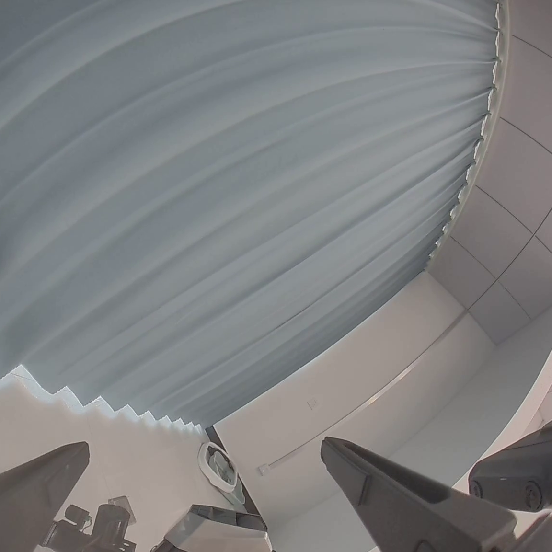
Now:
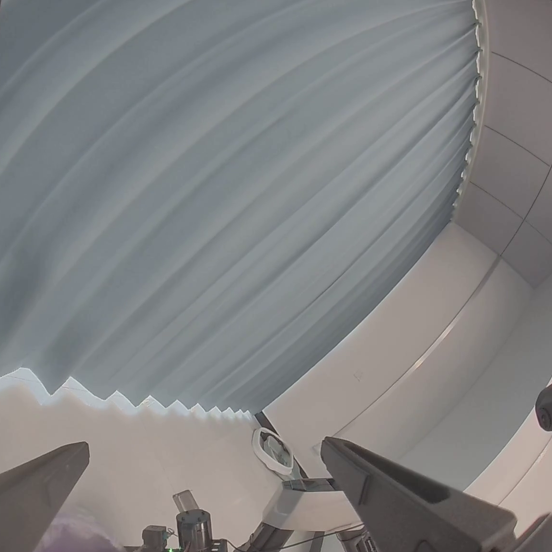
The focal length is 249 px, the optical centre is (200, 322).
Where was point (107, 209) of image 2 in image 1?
[82, 203]
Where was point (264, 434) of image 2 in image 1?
[211, 449]
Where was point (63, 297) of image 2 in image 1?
[25, 282]
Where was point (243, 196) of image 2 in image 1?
[222, 213]
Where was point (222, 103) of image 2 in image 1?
[218, 118]
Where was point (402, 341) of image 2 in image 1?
[359, 377]
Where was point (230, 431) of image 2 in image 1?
[177, 442]
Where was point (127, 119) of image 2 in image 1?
[121, 115]
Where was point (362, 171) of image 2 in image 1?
[345, 209]
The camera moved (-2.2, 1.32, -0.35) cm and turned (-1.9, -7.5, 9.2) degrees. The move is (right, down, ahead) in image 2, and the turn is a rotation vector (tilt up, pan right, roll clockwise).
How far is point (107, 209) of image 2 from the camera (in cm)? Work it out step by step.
Match in image 1: (82, 203)
Lens distortion: too large to triangulate
Estimated depth ≈ 43.8 cm
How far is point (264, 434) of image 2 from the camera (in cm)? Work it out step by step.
Match in image 1: (211, 449)
Lens distortion: too large to triangulate
Estimated depth ≈ 191.7 cm
